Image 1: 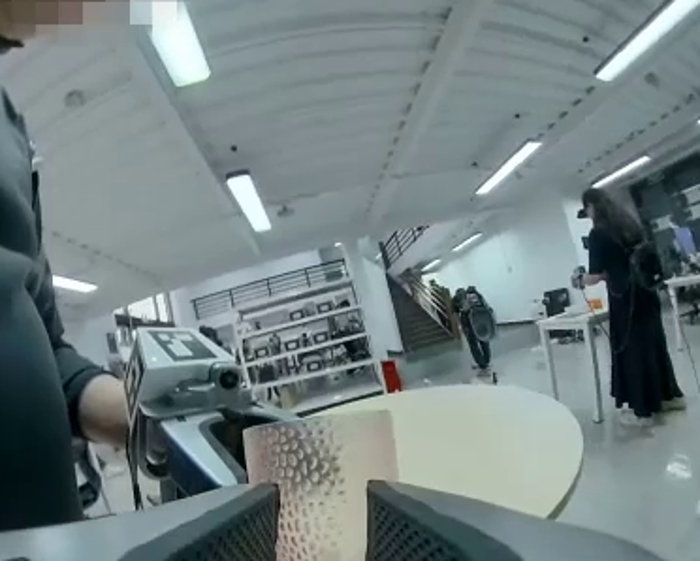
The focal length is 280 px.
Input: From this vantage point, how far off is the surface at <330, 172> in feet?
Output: 11.3
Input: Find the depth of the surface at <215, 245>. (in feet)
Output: 13.7
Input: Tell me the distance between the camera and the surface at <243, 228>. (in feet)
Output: 12.4
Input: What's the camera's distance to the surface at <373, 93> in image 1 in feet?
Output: 7.8
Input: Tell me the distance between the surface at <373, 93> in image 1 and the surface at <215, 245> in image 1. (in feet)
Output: 10.2
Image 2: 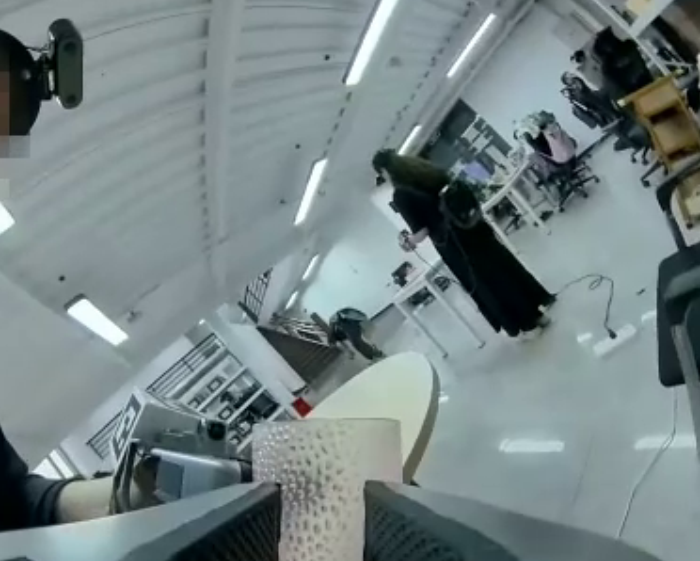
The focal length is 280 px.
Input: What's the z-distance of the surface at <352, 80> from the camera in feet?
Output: 8.9
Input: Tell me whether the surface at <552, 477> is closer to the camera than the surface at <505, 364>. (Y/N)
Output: Y
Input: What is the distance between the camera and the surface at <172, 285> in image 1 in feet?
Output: 14.7
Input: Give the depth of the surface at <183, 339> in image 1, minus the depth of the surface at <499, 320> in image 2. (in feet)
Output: -5.4
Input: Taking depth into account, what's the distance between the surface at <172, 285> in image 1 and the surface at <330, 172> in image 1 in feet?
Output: 11.0
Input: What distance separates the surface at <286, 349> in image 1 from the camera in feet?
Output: 13.9
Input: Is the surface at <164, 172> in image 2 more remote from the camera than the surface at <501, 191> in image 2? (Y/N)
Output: N
